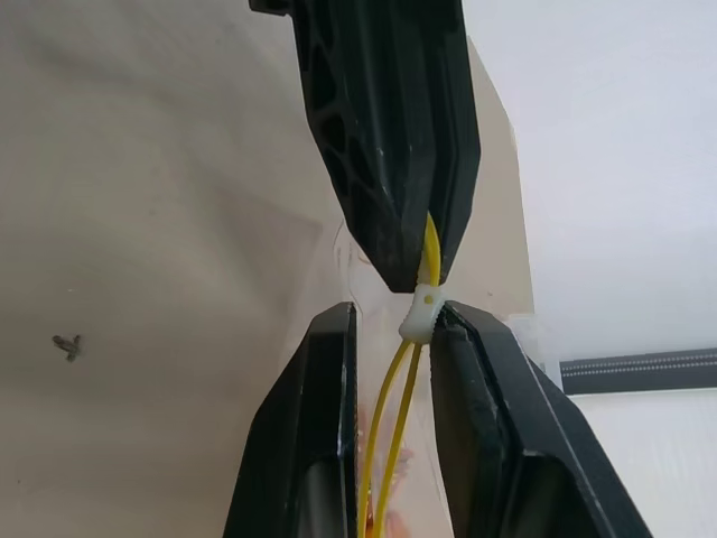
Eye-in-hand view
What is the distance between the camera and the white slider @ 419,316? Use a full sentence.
From the viewpoint of this photo, the white slider @ 419,316 is 0.086 meters away.

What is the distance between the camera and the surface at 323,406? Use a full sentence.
From the viewpoint of this photo, the surface at 323,406 is 0.064 meters away.

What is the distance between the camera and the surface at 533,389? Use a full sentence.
From the viewpoint of this photo, the surface at 533,389 is 0.063 meters away.

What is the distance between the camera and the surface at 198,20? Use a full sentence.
From the viewpoint of this photo, the surface at 198,20 is 0.203 meters away.

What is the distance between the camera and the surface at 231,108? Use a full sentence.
From the viewpoint of this photo, the surface at 231,108 is 0.208 meters away.

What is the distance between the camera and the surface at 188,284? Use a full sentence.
From the viewpoint of this photo, the surface at 188,284 is 0.163 meters away.

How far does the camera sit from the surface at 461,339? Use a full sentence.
The surface at 461,339 lies at roughly 0.075 meters from the camera.

